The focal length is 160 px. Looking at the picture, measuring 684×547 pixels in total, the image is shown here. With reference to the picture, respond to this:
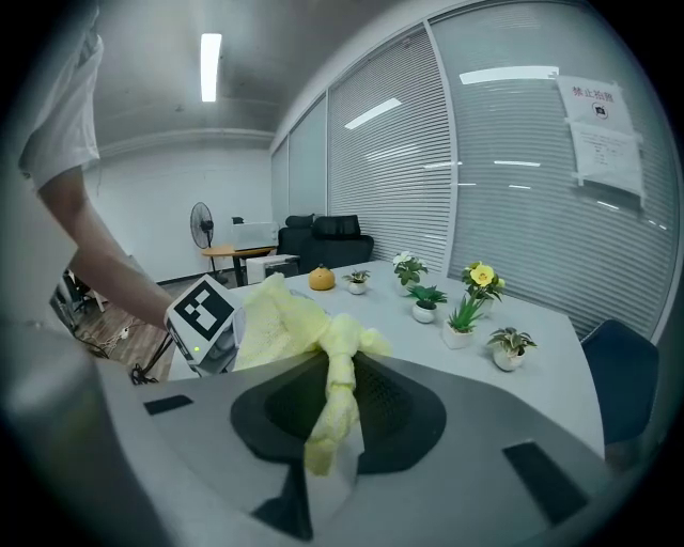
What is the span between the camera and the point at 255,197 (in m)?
2.98

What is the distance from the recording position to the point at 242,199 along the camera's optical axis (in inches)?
111.51

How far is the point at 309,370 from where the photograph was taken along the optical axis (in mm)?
82

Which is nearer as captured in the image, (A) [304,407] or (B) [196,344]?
(A) [304,407]

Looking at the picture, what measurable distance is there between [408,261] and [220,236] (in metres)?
3.54

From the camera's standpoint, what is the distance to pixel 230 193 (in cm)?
267.1

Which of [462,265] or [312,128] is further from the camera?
[312,128]

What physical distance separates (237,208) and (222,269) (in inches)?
50.64

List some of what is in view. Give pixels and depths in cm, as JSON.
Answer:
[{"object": "yellow cloth", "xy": [290, 322], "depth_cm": 10.9}]

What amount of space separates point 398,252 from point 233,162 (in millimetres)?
3598

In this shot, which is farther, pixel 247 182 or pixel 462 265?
pixel 247 182

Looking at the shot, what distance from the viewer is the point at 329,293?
0.57m

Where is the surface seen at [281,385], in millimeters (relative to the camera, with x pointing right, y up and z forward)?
(-26, -51, 61)

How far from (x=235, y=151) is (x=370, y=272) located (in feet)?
12.24

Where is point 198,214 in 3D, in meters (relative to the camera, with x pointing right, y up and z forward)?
(-2.346, 0.958, 2.079)

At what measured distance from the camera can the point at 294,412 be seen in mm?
66

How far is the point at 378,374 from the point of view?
75mm

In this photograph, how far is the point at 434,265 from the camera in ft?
2.59
